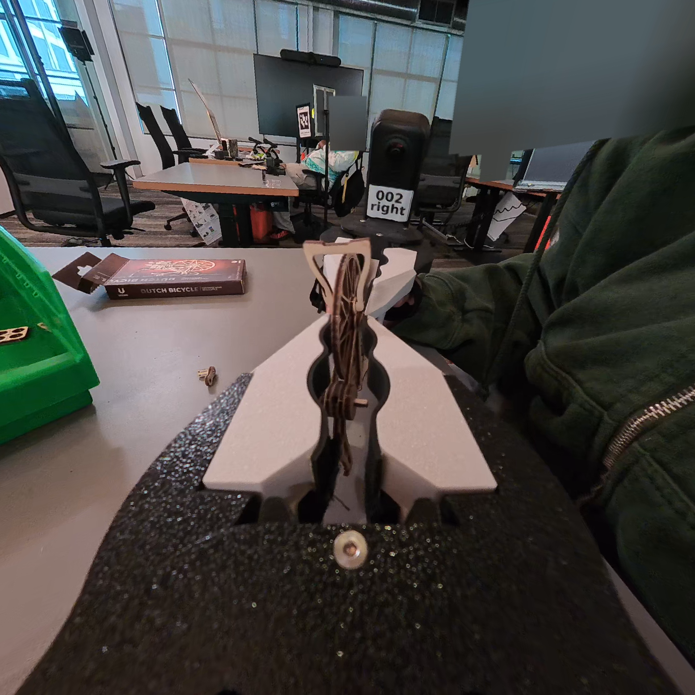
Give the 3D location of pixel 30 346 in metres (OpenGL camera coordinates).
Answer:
(-0.298, 0.001, -0.274)

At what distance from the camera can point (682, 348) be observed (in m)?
0.125

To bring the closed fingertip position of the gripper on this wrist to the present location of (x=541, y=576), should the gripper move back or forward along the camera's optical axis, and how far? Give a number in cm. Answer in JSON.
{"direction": "back", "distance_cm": 10.5}

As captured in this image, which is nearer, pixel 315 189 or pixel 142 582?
pixel 142 582

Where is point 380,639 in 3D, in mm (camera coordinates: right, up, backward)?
(5, -41, -41)

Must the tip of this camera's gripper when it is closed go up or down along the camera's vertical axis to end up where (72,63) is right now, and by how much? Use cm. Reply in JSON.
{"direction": "up", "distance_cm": 423.0}

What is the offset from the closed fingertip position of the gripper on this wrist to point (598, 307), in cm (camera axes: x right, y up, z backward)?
(15.3, 0.9, -2.6)

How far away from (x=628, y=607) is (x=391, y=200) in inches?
11.89

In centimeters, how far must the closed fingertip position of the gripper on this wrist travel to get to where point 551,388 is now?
15.5

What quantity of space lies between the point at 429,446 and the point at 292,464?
0.033m

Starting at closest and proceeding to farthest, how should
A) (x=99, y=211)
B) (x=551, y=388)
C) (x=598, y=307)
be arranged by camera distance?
(x=598, y=307) → (x=551, y=388) → (x=99, y=211)

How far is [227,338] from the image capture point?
312 millimetres

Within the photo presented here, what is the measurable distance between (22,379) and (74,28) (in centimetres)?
611.8

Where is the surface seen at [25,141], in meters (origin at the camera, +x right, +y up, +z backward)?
(-1.529, 0.977, -1.385)

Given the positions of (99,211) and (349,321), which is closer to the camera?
(349,321)

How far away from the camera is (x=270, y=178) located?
182.4cm

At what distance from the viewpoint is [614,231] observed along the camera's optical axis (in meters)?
0.177

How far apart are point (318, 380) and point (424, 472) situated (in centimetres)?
4.7

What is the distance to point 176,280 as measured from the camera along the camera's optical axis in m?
0.376

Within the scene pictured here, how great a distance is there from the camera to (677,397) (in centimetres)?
12.3

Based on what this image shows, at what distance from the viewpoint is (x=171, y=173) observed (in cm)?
164.6

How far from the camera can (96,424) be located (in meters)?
0.210

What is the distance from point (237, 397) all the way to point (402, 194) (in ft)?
0.783

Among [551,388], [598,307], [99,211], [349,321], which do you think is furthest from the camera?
[99,211]

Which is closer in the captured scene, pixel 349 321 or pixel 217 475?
pixel 217 475

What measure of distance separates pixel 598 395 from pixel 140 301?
453 mm

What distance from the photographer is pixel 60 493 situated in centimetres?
16.9
